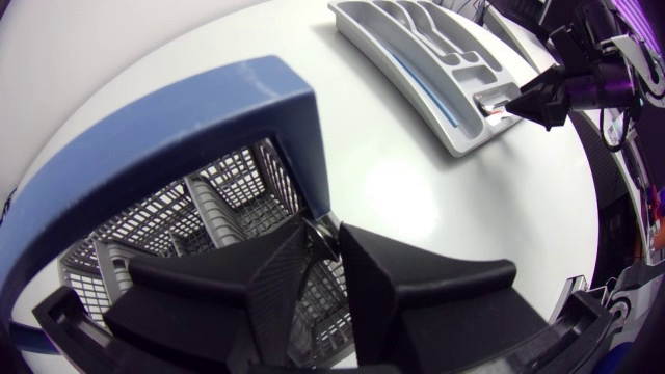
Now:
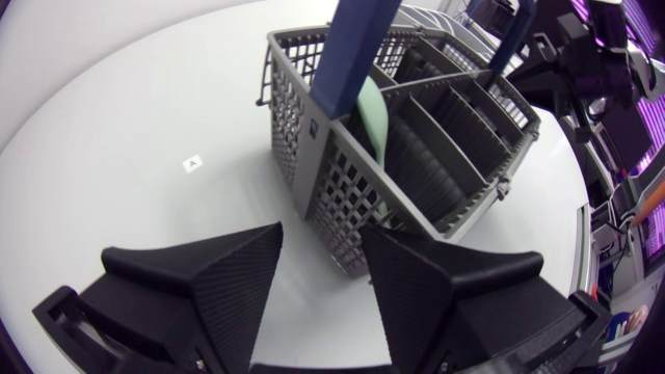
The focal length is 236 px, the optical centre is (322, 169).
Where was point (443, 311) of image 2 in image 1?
on the gripper
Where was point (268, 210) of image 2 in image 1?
hidden
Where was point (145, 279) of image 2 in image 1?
on the gripper
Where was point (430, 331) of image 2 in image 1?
on the gripper
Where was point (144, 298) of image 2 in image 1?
on the gripper
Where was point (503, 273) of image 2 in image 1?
on the gripper
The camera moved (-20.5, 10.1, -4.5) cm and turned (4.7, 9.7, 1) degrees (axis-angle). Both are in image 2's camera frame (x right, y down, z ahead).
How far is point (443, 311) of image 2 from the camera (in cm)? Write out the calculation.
Same point in image 1: it moves with the camera, so can't triangulate
Estimated depth: about 3.8 cm
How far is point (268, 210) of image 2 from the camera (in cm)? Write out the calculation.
Same point in image 1: hidden, so can't triangulate
Estimated depth: about 19.1 cm
